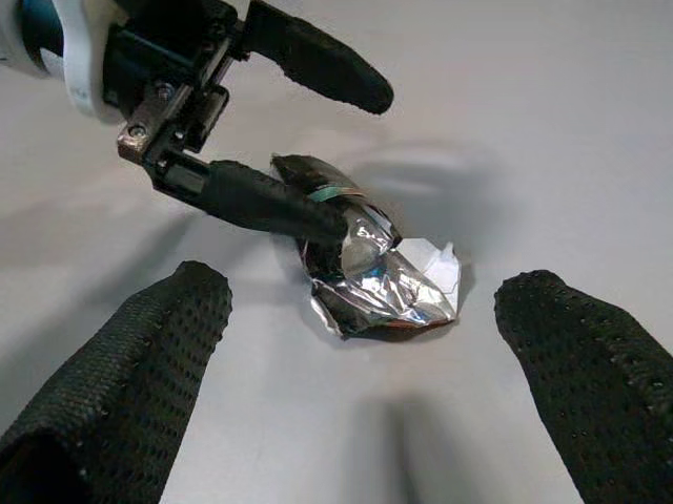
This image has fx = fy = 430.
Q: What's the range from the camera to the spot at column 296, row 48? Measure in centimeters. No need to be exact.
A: The spot at column 296, row 48 sits about 19 centimeters away.
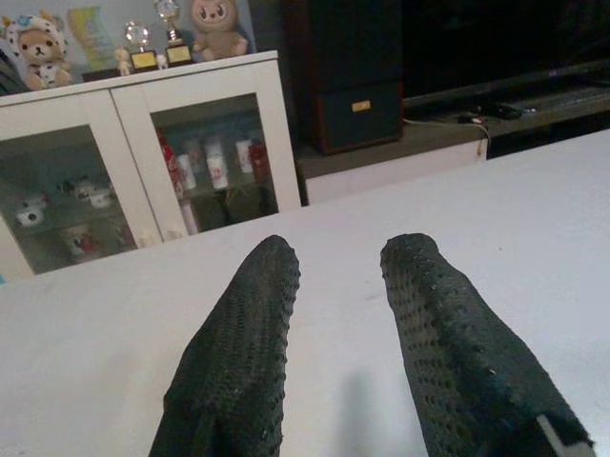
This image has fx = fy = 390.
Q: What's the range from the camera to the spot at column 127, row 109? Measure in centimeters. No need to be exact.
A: The spot at column 127, row 109 sits about 79 centimeters away.
